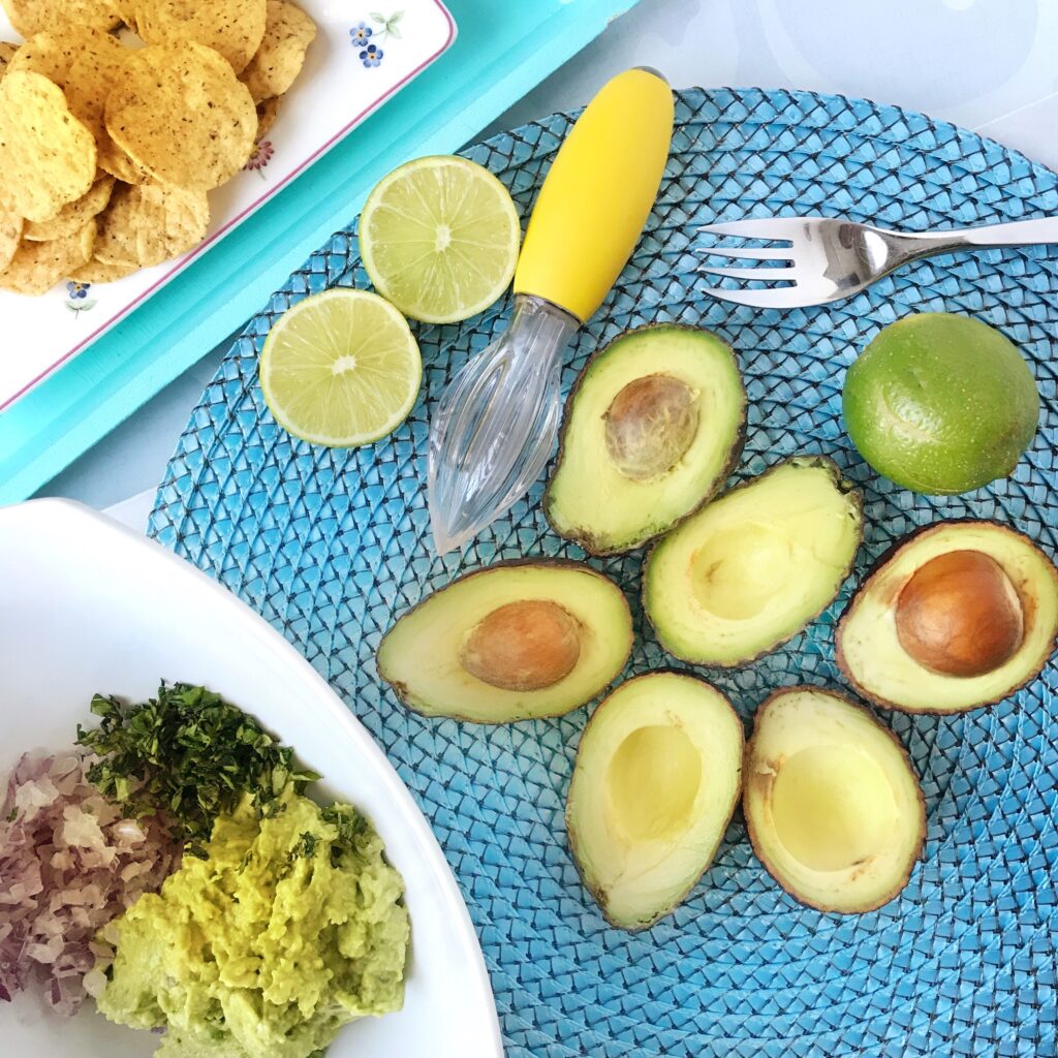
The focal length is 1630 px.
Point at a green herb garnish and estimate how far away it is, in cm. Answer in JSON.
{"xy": [187, 760], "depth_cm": 53.6}
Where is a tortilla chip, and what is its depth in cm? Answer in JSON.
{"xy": [182, 115], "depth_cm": 59.7}
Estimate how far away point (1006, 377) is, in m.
0.551
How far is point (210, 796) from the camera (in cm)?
53.7
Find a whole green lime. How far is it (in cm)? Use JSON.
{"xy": [941, 403], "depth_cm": 54.4}
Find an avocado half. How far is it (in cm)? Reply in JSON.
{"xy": [653, 795], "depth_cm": 59.2}
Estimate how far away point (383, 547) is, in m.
0.603
